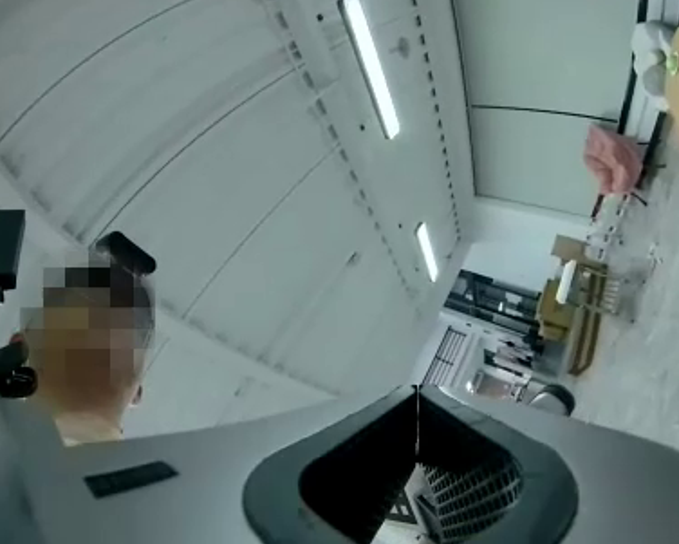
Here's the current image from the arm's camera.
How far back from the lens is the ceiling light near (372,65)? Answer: Approximately 178.4 cm.
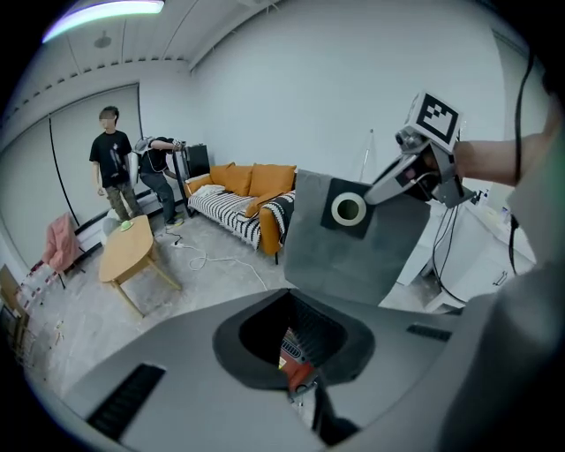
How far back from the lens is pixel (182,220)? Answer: Approximately 175.6 cm.
